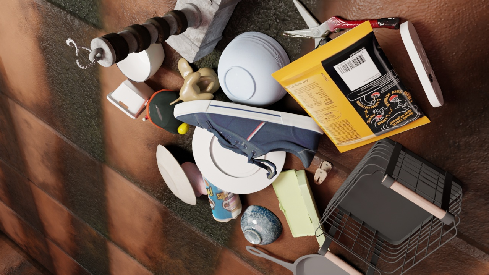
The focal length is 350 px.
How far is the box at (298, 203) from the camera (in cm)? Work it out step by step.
Endpoints: (293, 169), (319, 246)
True span: about 18.3 cm
Apparent span = sqrt((319 - 293)^2 + (246 - 169)^2) = 81 px
Depth = focal length * true span / apparent span = 350 * 18.3 / 81 = 79.1 cm
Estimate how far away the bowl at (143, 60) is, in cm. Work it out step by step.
Endpoints: (124, 74), (162, 45)
True span: about 10.8 cm
Apparent span = sqrt((162 - 124)^2 + (74 - 45)^2) = 48 px
Depth = focal length * true span / apparent span = 350 * 10.8 / 48 = 78.8 cm
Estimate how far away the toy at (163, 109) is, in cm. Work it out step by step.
Endpoints: (170, 90), (170, 132)
True span: about 10.0 cm
Apparent span = 132 - 90 = 42 px
Depth = focal length * true span / apparent span = 350 * 10.0 / 42 = 83.3 cm
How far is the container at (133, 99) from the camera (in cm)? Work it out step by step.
Endpoints: (109, 92), (139, 115)
True span: about 8.8 cm
Apparent span = sqrt((139 - 109)^2 + (115 - 92)^2) = 38 px
Depth = focal length * true span / apparent span = 350 * 8.8 / 38 = 81.1 cm
